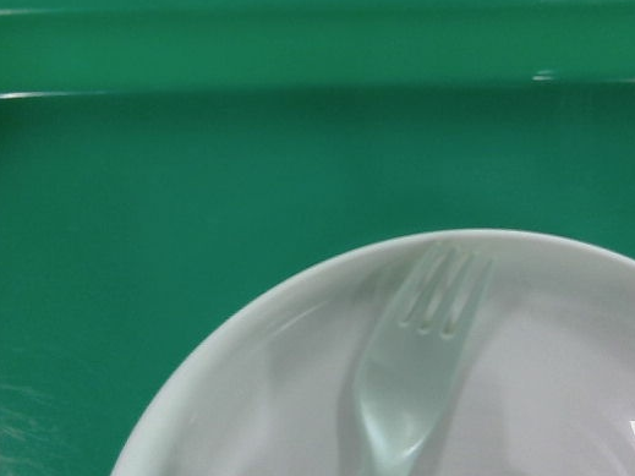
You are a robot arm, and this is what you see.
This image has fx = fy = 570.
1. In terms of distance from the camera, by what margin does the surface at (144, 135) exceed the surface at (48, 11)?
approximately 3cm
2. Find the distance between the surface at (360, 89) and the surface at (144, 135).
approximately 6cm
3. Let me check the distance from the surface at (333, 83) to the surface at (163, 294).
approximately 7cm
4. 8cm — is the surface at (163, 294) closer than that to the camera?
no
